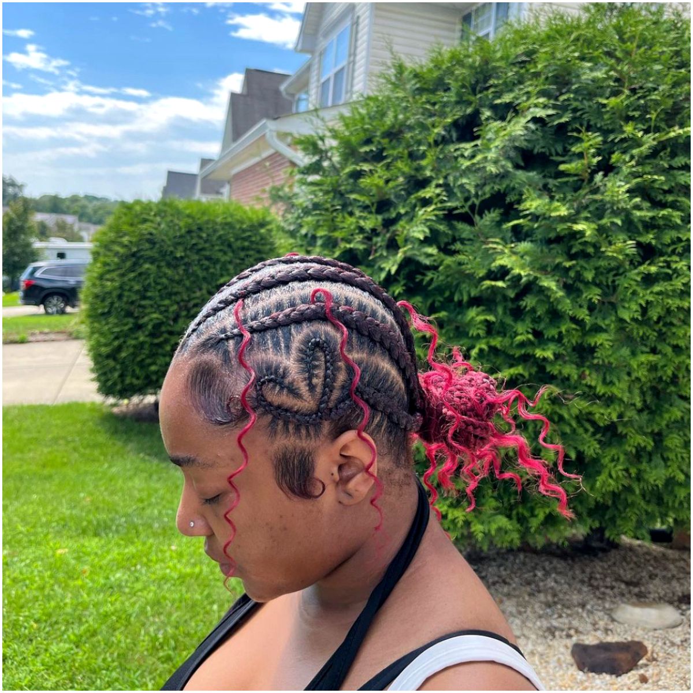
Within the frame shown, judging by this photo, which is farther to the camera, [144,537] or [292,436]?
[144,537]

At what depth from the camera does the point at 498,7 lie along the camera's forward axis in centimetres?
1149

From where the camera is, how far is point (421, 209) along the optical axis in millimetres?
3490

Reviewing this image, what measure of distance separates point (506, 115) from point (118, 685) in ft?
11.2

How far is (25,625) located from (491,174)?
343cm

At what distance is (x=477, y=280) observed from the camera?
133 inches

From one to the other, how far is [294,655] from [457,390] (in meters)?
0.69

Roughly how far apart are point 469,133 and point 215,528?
3.03m

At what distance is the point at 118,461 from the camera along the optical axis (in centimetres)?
691

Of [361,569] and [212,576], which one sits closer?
[361,569]

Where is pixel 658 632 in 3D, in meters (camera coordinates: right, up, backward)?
(1.68, -1.54, -3.64)

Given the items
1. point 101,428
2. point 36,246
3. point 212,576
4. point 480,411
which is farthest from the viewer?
point 36,246

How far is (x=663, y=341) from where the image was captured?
129 inches

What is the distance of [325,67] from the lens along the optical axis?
1558 centimetres

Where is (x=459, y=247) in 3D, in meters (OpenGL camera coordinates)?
(0.57, 0.50, -3.40)

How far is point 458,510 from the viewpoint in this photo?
3344 mm

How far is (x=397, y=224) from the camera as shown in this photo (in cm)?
359

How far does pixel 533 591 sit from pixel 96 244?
6.50 metres

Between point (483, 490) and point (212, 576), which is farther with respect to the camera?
point (212, 576)

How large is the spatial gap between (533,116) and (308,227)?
4.58ft

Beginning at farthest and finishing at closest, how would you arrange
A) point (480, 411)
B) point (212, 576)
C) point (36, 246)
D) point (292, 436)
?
1. point (36, 246)
2. point (212, 576)
3. point (480, 411)
4. point (292, 436)

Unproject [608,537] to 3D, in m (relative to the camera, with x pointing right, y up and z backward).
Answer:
(1.41, -1.03, -3.63)

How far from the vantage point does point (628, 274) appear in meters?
3.20
